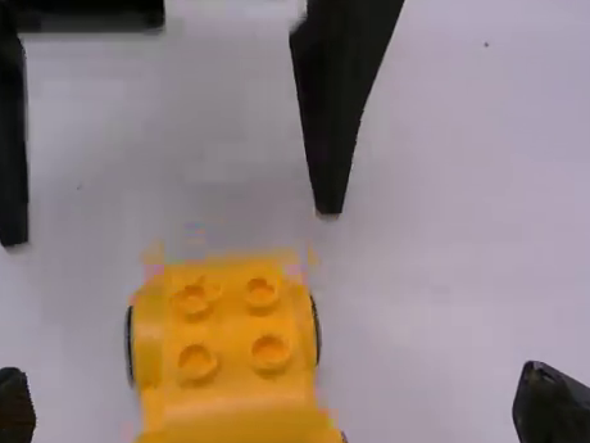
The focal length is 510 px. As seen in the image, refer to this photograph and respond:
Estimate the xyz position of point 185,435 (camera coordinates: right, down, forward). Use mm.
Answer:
(-24, 47, 111)

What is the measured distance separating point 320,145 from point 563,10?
1.167 ft

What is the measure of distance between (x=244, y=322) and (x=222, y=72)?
0.216 metres

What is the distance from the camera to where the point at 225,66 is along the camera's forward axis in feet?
1.018

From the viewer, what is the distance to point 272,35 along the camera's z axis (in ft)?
1.120

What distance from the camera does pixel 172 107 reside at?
276mm

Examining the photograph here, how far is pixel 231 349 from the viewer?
0.397 feet

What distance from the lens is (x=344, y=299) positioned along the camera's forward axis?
202 mm

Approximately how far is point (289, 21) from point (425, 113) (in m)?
0.130

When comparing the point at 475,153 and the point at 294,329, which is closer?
the point at 294,329

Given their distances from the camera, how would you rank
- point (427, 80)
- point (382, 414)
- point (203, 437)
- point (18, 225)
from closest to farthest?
point (203, 437) → point (18, 225) → point (382, 414) → point (427, 80)

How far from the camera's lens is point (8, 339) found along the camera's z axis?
6.87 inches

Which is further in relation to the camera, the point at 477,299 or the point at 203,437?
the point at 477,299

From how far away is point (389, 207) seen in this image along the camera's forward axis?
241 mm

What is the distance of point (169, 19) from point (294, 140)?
0.152 meters

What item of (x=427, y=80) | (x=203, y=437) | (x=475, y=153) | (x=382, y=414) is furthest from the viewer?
(x=427, y=80)

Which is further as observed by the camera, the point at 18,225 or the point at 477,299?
the point at 477,299

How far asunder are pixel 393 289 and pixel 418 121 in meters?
0.122

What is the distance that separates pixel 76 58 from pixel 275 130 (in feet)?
0.451

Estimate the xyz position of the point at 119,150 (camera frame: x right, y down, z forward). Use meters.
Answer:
(-0.088, -0.036, 0.248)

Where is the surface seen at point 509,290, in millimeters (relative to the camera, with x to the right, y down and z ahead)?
(89, 29, 215)

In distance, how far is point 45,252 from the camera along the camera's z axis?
0.201 meters

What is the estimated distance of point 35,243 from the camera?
204mm
